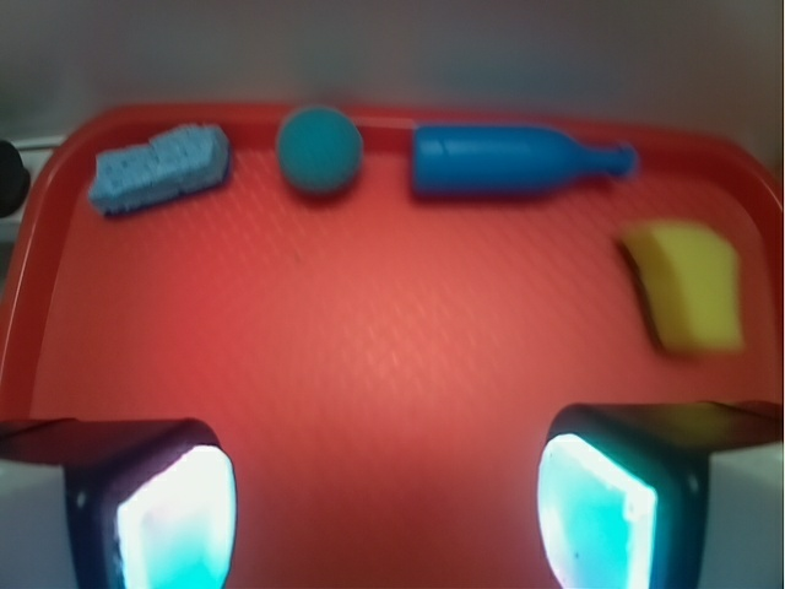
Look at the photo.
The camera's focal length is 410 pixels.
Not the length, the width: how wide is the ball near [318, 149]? roughly 0.041 meters
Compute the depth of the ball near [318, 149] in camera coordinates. roughly 0.194 meters
